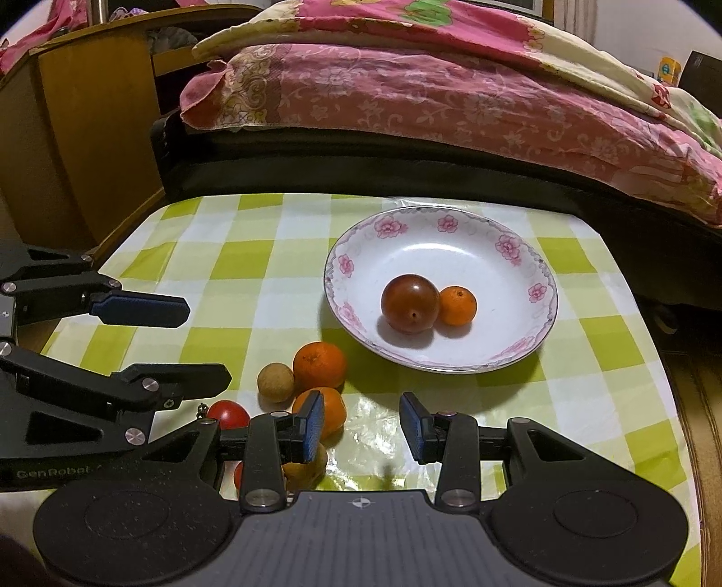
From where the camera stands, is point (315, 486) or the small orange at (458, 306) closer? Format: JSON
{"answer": "point (315, 486)"}
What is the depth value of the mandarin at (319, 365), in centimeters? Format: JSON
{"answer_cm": 20.2}
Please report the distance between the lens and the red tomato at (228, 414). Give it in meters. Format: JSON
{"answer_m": 0.179}
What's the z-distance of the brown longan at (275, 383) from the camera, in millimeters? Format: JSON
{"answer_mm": 203}
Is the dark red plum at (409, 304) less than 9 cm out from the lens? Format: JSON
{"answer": false}
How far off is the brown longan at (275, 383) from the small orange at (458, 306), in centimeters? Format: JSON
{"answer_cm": 13.3}
